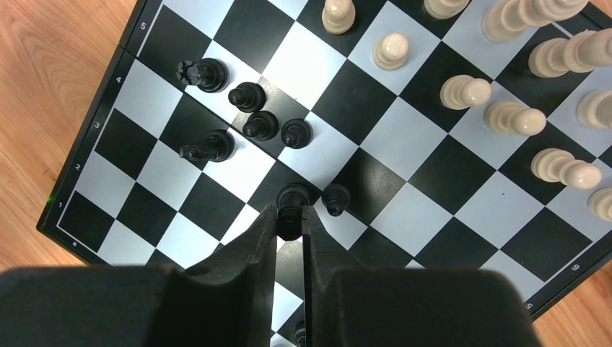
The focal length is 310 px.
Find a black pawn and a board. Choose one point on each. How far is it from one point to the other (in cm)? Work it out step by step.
Black pawn: pixel (247, 97), depth ≈ 15.4 cm
Board: pixel (453, 207), depth ≈ 16.4 cm
Gap in the image plane ≈ 12.1 cm
Depth gap = 16.4 - 15.4 = 1.0 cm
Distance = sqrt(gap in the image plane^2 + depth gap^2) = sqrt(12.1^2 + 1.0^2) = 12.1 cm
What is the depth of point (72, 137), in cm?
20.6
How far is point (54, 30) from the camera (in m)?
0.189
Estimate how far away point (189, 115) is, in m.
0.173
